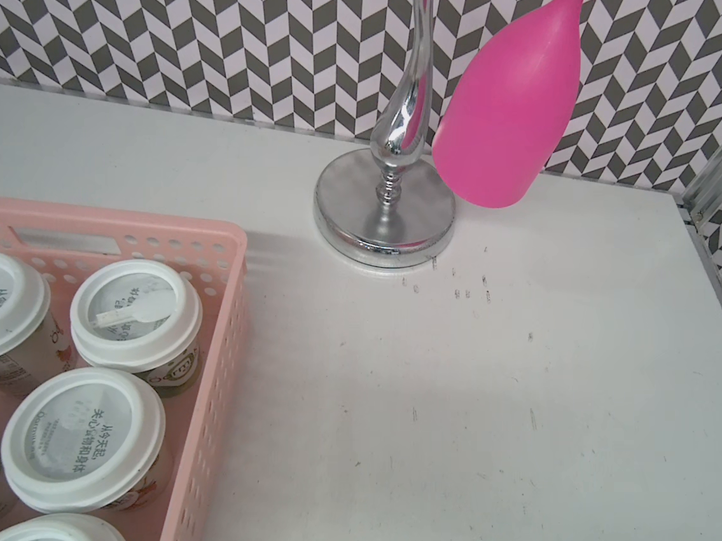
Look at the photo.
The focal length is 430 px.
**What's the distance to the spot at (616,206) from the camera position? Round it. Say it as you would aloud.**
Fifty-two centimetres

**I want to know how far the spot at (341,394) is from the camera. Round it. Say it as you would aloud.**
Thirty-three centimetres

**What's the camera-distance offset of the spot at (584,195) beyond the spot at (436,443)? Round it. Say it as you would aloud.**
Twenty-one centimetres

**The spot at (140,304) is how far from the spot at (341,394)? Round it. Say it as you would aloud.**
Fifteen centimetres

